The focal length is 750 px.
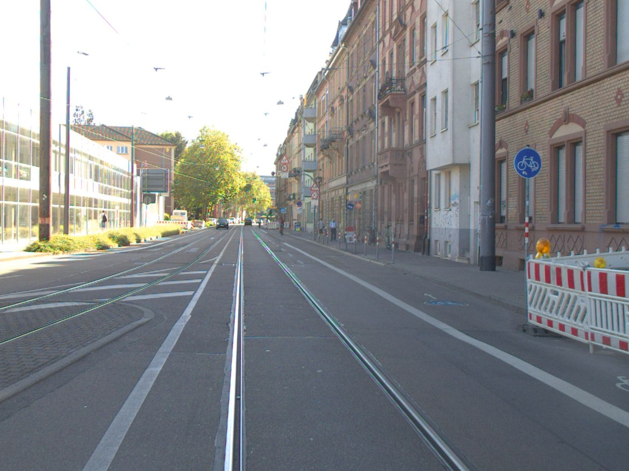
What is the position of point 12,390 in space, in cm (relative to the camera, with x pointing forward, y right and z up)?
(625, -255, -125)

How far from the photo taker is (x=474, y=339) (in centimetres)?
993

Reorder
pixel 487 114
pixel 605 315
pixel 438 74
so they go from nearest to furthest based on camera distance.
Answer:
pixel 605 315 → pixel 487 114 → pixel 438 74

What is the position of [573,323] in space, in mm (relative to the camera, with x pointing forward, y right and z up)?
(10392, 3498, -1131)

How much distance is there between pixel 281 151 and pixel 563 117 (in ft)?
131

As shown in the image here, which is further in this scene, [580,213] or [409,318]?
[580,213]

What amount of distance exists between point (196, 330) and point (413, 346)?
2922mm

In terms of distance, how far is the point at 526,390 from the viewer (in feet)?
23.1

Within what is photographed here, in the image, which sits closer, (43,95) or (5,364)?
(5,364)

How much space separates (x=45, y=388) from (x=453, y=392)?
3.59m

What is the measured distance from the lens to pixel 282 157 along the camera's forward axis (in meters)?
57.8

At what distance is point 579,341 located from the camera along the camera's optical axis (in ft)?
33.8

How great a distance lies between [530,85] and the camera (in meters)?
22.1

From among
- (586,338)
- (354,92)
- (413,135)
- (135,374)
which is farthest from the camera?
(354,92)

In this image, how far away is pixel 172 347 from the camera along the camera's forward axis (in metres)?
8.63

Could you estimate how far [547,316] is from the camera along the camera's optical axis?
1119 cm

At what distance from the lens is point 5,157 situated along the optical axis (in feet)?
121

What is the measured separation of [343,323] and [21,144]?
107ft

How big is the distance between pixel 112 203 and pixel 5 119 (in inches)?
1190

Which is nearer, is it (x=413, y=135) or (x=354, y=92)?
(x=413, y=135)

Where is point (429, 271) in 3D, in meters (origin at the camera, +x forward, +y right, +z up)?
(21.56, 3.25, -0.98)

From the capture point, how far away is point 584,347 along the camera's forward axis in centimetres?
973

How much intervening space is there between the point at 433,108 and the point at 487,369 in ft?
76.8
